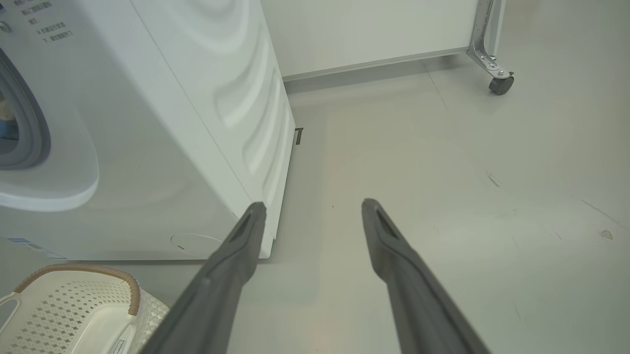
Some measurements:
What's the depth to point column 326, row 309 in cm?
Somewhere near 39.8 cm.
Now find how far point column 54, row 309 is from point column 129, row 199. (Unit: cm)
Estimated: 32.1 cm.
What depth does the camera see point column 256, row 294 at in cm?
Looks like 43.9 cm.
